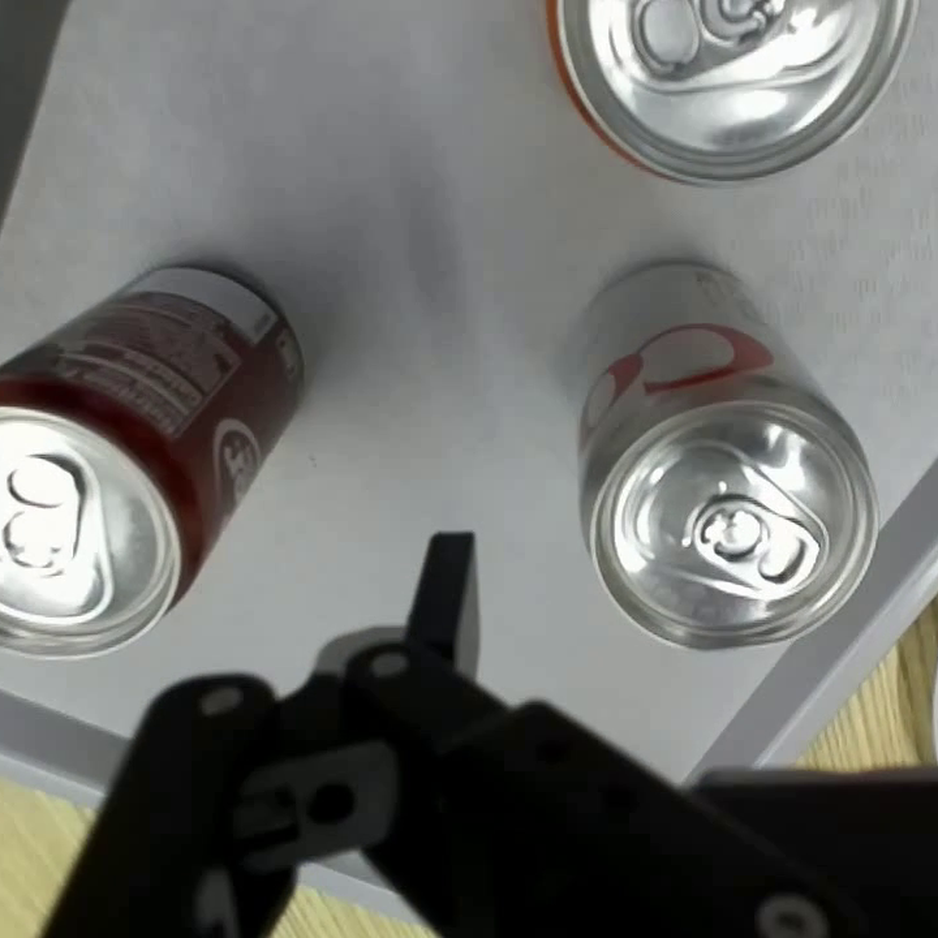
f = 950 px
the silver can located at [728, 493] width estimate: 5.0cm.
more distant: the silver can located at [728, 493] or the grey tray: The grey tray.
